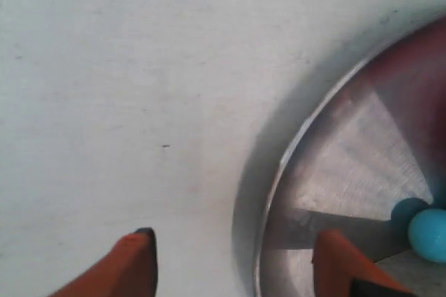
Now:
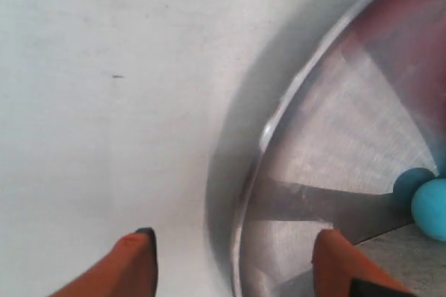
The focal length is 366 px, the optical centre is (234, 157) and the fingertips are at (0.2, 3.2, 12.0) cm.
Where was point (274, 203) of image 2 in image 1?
[288, 232]
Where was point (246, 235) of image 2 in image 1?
[265, 263]
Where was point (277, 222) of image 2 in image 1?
[291, 250]
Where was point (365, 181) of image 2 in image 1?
[368, 208]
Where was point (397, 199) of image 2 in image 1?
[396, 226]
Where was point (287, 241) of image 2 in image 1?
[301, 269]
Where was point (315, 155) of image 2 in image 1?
[324, 184]
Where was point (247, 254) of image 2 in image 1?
[268, 283]
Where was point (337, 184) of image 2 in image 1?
[343, 211]
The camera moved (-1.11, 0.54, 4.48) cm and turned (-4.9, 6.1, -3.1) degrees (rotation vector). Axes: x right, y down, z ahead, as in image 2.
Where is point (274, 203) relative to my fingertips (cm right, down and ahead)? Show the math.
Match in image 1: (288, 232)
Lens distortion: small
With the camera's turn undone = (288, 232) rotated by (4.9, -6.1, 3.1) degrees = (245, 201)
Shift in x = 245 - 274 = -29 px
Pixels from centre = 245 - 234 = 11 px
Depth = (focal length * move right - pixels from centre * move ahead) / shift = (366 * (-1.11) - 11 * 4.48) / (-29) = (-406.26 - 49.28) / (-29) = -455.54 / (-29) = 15.7 cm
Right of the camera = (x - centre x) * depth / focal length = (274 - 234) * 15.7 / 366 = 1.7 cm
Down from the camera = (y - centre y) * depth / focal length = (203 - 157) * 15.7 / 366 = 2.0 cm
From the fingertips = (right, down, depth) - fingertips = (1.7, 2.0, 15.7) - (0.2, 3.2, 12.0) = (1.5, -1.2, 3.7) cm
Between the fingers? no
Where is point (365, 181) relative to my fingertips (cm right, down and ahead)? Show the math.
Match in image 1: (368, 208)
Lens distortion: small
With the camera's turn undone = (368, 208) rotated by (4.9, -6.1, 3.1) degrees = (322, 181)
Shift in x = 322 - 365 = -43 px
Pixels from centre = 322 - 234 = 88 px
Depth = (focal length * move right - pixels from centre * move ahead) / shift = (366 * (-1.11) - 88 * 4.48) / (-43) = (-406.26 - 394.24) / (-43) = -800.5 / (-43) = 18.6 cm
Right of the camera = (x - centre x) * depth / focal length = (365 - 234) * 18.6 / 366 = 6.7 cm
Down from the camera = (y - centre y) * depth / focal length = (181 - 157) * 18.6 / 366 = 1.2 cm
From the fingertips = (right, down, depth) - fingertips = (6.7, 1.2, 18.6) - (0.2, 3.2, 12.0) = (6.5, -2.0, 6.6) cm
Between the fingers? no
